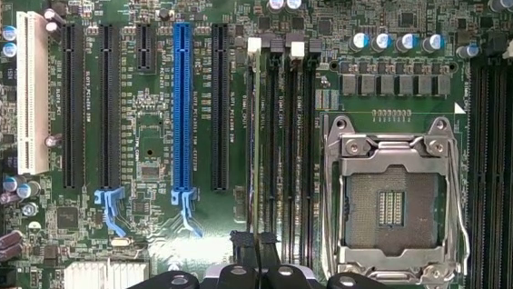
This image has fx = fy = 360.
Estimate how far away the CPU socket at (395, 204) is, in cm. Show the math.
True size ≈ 8.3 cm
Endpoints: (394, 282), (396, 133)
Apparent size = sqrt((396 - 394)^2 + (282 - 133)^2) = 149 px
Distance from the camera = focal length * true size / apparent size = 360 * 8.3 / 149 = 20.1 cm
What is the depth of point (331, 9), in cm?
19.9
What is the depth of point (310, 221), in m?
0.20
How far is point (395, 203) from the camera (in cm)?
19.8
